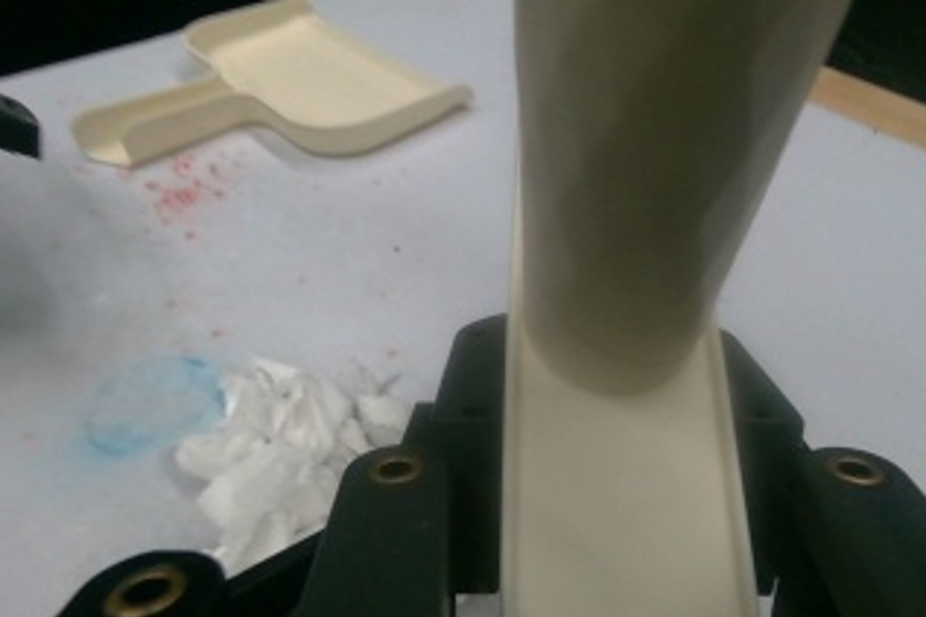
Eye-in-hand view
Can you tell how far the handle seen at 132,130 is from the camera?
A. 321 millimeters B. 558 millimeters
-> A.
